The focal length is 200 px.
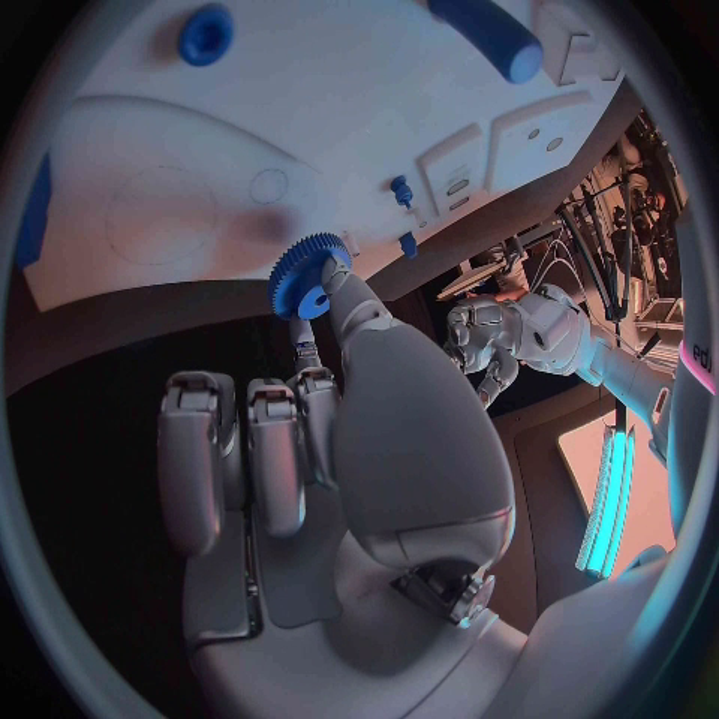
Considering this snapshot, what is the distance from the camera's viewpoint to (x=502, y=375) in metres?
0.21

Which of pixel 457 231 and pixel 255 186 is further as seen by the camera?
pixel 457 231

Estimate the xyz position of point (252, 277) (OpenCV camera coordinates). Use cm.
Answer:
(-9.9, -6.3, 17.8)

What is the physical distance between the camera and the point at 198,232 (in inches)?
3.69

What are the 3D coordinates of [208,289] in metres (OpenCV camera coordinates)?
(-0.146, -0.056, 0.169)

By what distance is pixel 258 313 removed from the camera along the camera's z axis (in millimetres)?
267

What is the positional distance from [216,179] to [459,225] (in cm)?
33.2

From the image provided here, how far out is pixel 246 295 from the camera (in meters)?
0.22

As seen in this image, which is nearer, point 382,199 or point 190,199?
point 190,199

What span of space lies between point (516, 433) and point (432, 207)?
2.71 m

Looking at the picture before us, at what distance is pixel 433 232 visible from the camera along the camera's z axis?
0.27 meters

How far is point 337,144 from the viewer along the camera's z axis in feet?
0.28

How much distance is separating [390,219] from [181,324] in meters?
0.26

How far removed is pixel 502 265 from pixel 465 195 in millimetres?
1524

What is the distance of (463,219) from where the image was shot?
0.26 meters

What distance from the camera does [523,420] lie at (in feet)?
6.54

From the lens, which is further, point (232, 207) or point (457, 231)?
point (457, 231)

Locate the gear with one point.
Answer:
(306, 274)
